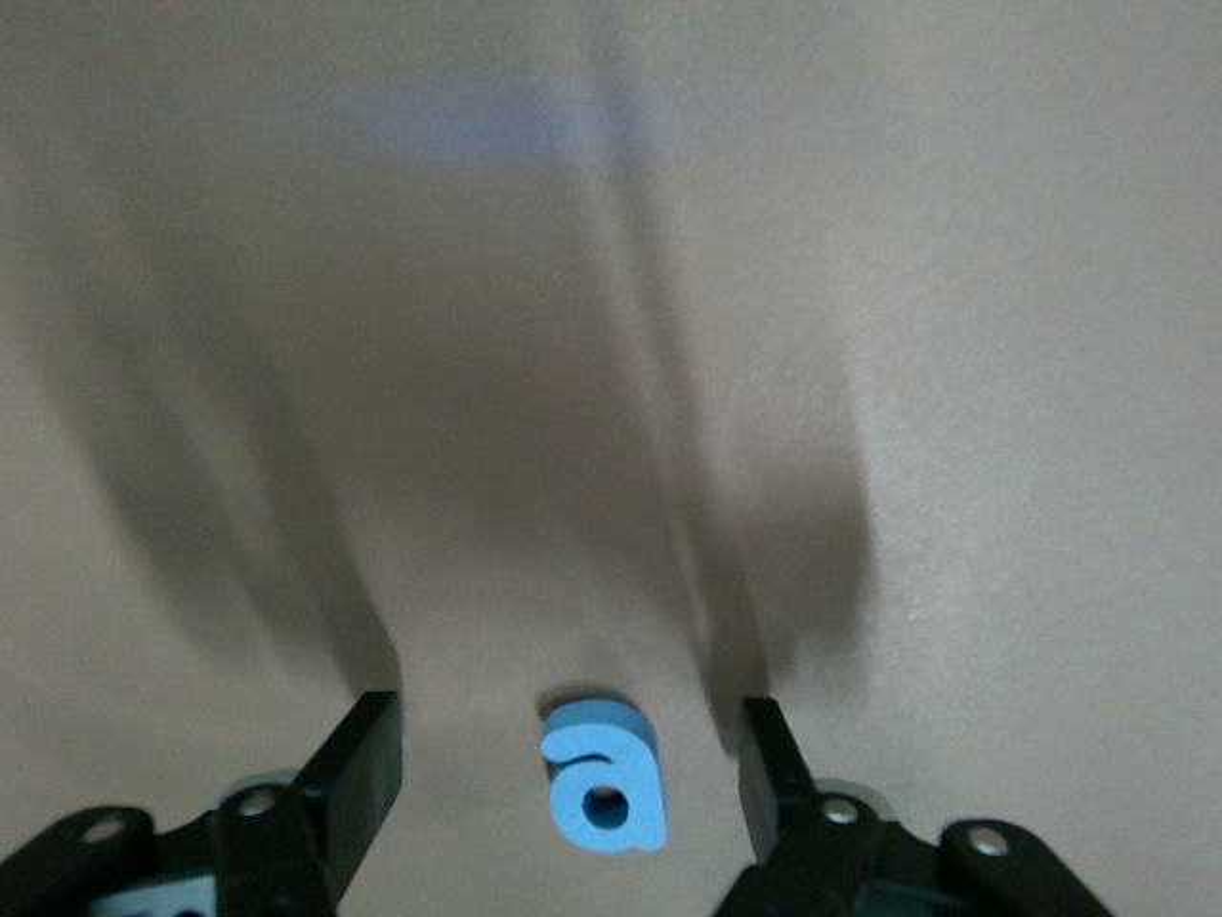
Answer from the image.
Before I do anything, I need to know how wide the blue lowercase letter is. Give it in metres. 0.023 metres
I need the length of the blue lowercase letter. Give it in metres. 0.034 metres
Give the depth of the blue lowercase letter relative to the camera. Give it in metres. 0.149 metres
